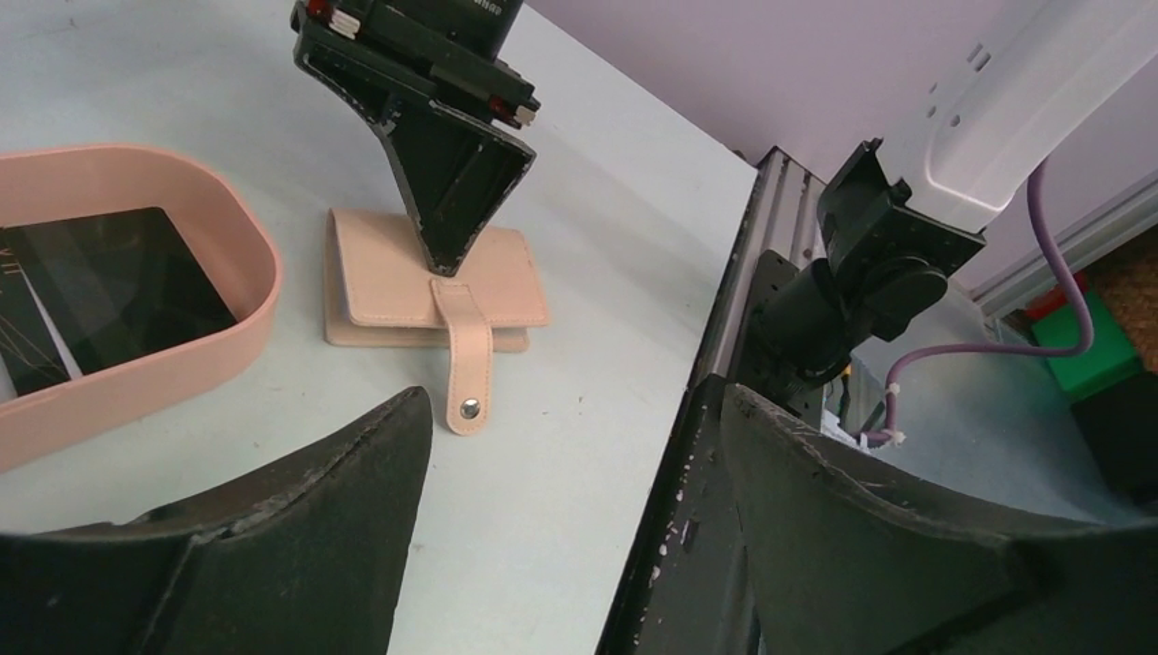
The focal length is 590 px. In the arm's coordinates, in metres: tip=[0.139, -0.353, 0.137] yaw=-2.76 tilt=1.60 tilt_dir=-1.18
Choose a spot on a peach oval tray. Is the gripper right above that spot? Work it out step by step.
Peach oval tray: pixel (90, 180)
Going straight down, the gripper lands at: (435, 563)
Error right in the image ≈ -0.169 m
Error up in the image ≈ 0.112 m
Image right, in the arm's axes = (cos(yaw), sin(yaw)) = (cos(-2.76), sin(-2.76)) = (-0.928, -0.372)
Image up, in the arm's axes = (-sin(yaw), cos(yaw)) = (0.372, -0.928)
Move = error right × image right + error up × image up = -0.169 × (-0.928, -0.372) + 0.112 × (0.372, -0.928) = (0.198, -0.041) m
Goal = tip + move = (0.139, -0.353) + (0.198, -0.041) = (0.337, -0.394) m
Distance to move = √(0.198² + (-0.041)²) = 0.202 m
Lined up (within 0.02 m)? 0.202 ≥ 0.02, so no
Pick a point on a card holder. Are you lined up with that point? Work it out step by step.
Card holder: pixel (396, 307)
Going straight down, the gripper lands at: (435, 563)
Error right in the image ≈ -0.043 m
Error up in the image ≈ 0.101 m
Image right, in the arm's axes = (cos(yaw), sin(yaw)) = (cos(-2.76), sin(-2.76)) = (-0.928, -0.372)
Image up, in the arm's axes = (-sin(yaw), cos(yaw)) = (0.372, -0.928)
Move = error right × image right + error up × image up = -0.043 × (-0.928, -0.372) + 0.101 × (0.372, -0.928) = (0.077, -0.078) m
Goal = tip + move = (0.139, -0.353) + (0.077, -0.078) = (0.216, -0.431) m
Distance to move = √(0.077² + (-0.078)²) = 0.110 m
Lined up (within 0.02 m)? 0.110 ≥ 0.02, so no
